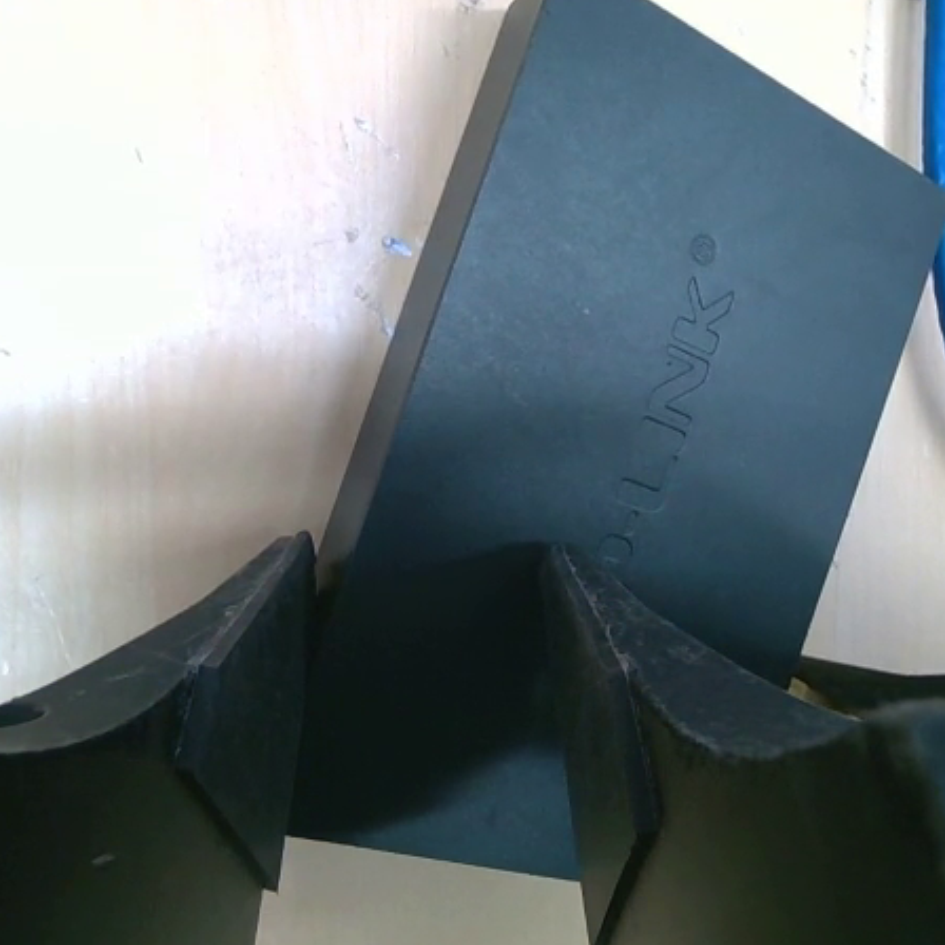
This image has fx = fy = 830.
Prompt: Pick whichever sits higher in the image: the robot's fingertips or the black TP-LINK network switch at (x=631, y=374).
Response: In the image, the black TP-LINK network switch at (x=631, y=374) appears higher than the robot's fingertips.

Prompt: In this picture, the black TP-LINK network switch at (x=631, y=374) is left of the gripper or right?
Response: right

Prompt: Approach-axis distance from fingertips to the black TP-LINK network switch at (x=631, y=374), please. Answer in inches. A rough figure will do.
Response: 1 inch ahead.

